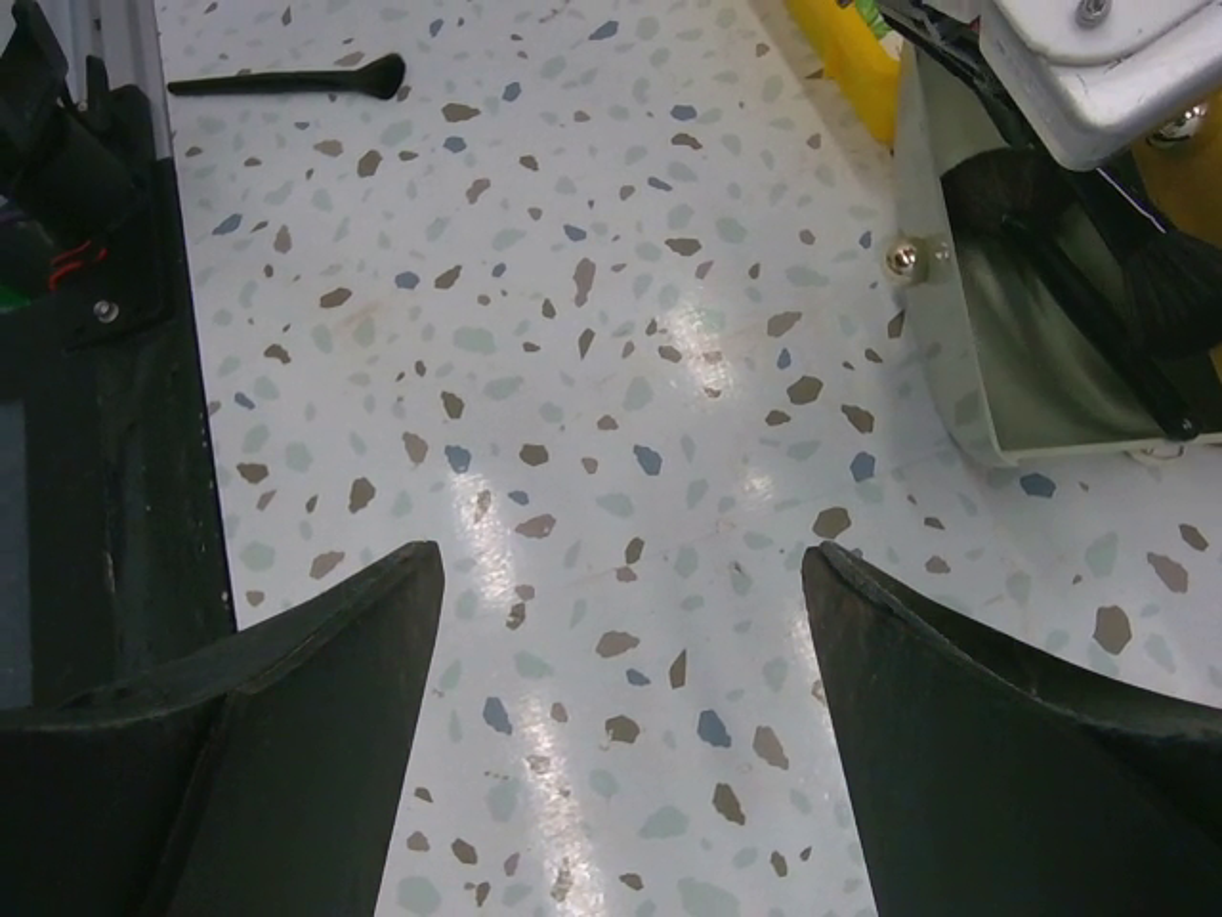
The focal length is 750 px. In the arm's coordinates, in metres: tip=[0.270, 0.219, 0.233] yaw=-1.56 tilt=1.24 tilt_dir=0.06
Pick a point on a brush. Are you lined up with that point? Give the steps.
Brush: at (1012, 195)
Spot straight below the gripper: (689, 671)
Gap right in the image ≈ 0.166 m
Gap up in the image ≈ 0.217 m
Image right, in the arm's axes = (cos(yaw), sin(yaw)) = (cos(-1.56), sin(-1.56)) = (0.011, -1.000)
Image up, in the arm's axes = (-sin(yaw), cos(yaw)) = (1.000, 0.011)
Move = gap right × image right + gap up × image up = 0.166 × (0.011, -1.000) + 0.217 × (1.000, 0.011) = (0.219, -0.164) m
Target = tip + move = (0.270, 0.219) + (0.219, -0.164) = (0.489, 0.055) m
Length of the move = √(0.219² + (-0.164)²) = 0.274 m
Lined up (within 0.02 m)? 0.274 ≥ 0.02, so no
